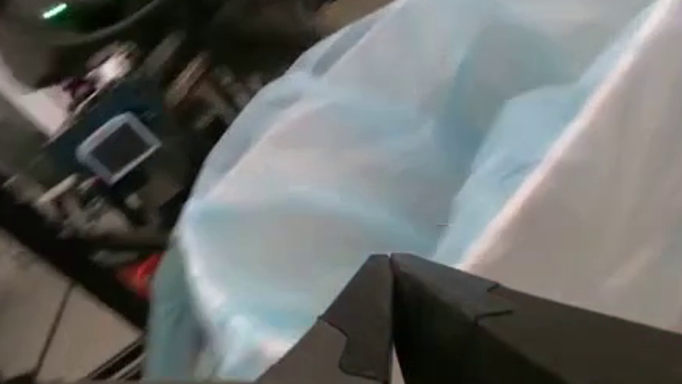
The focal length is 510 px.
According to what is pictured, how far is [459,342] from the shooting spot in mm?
67

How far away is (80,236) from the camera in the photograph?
0.612 meters

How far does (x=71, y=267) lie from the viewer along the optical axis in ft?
2.025

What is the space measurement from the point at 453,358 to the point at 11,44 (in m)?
0.378

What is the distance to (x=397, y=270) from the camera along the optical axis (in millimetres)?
95

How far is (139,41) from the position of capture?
0.360 metres

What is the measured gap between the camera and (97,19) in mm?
349

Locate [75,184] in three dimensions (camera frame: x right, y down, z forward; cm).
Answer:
(-135.7, -3.6, 257.1)

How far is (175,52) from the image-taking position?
34.6 cm

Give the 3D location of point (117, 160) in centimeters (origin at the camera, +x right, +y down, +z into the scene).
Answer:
(-109.4, -15.7, 246.6)

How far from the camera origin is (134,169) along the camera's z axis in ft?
8.406

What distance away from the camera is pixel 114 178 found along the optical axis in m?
2.505

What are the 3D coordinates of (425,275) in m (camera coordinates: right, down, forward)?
(0.015, 0.015, 0.089)

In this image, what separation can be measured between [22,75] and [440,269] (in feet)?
1.159

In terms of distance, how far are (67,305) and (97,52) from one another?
10.415ft

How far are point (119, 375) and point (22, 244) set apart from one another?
27.5 cm

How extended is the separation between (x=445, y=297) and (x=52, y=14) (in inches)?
13.79
